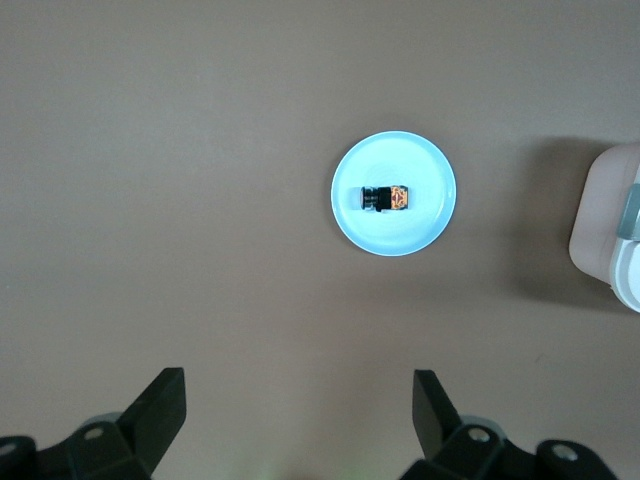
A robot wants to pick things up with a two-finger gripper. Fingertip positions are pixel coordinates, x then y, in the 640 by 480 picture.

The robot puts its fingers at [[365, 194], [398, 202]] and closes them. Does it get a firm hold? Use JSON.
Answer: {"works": false, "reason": "too_narrow"}

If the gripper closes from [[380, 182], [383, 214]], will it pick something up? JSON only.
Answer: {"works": true}

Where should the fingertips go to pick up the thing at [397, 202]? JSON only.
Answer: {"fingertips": [[382, 216], [383, 179]]}

